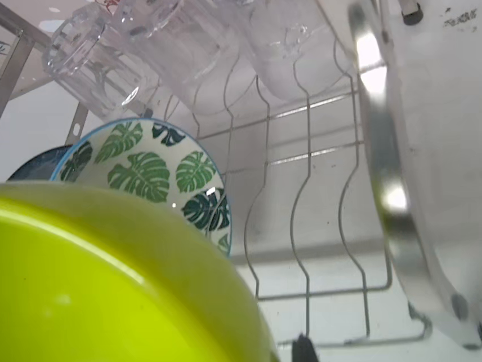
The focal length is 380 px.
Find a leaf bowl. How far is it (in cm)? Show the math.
Position in the image: (139, 155)
Edge pixels: (81, 139), (228, 203)
Size in pixels = sqrt((228 - 81)^2 + (203 - 139)^2) = 160 px
Actual size ≈ 10.7 cm
Depth = focal length * actual size / size in pixels = 380 * 10.7 / 160 = 25.4 cm
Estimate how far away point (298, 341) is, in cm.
9.1
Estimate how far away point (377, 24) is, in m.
0.133
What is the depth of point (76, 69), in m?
0.310
